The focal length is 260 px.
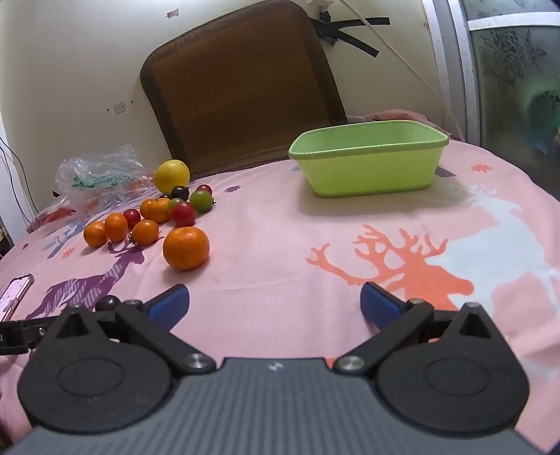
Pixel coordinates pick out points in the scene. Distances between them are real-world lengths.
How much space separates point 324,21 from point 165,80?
1.198 ft

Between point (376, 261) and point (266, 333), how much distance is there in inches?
3.55

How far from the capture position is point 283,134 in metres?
0.519

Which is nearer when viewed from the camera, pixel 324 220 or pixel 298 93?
pixel 324 220

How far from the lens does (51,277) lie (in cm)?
26.4

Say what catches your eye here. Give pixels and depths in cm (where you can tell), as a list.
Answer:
- dark plum (107, 302)
- empty green tub (368, 164): 23.2 cm

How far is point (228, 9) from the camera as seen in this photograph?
0.409 metres

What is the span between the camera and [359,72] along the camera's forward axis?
1.531 feet

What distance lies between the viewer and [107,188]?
0.500 metres

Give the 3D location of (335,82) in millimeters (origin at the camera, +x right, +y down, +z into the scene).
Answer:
(126, -288, 465)

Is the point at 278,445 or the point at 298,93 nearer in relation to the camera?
the point at 278,445

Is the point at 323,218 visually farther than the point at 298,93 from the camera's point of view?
No

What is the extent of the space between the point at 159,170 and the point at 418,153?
0.391 meters

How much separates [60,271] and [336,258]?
0.363 meters

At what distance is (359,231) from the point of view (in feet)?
0.680

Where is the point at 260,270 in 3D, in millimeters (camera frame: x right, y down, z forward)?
(-9, 35, 197)

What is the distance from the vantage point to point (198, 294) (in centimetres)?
18.8

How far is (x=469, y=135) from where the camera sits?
45.2 cm
